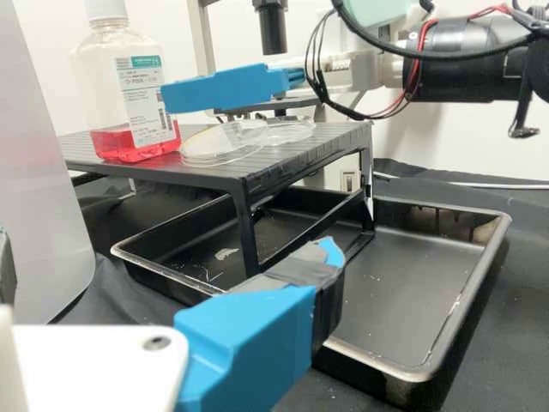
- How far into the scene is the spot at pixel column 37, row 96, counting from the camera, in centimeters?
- About 39.3 cm
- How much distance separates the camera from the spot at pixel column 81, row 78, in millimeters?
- About 386 mm
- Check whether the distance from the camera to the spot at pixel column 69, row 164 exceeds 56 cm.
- No
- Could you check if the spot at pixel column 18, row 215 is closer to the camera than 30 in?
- Yes
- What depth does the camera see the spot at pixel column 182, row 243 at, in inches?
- About 21.1 in
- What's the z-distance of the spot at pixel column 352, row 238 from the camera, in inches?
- About 19.7 in
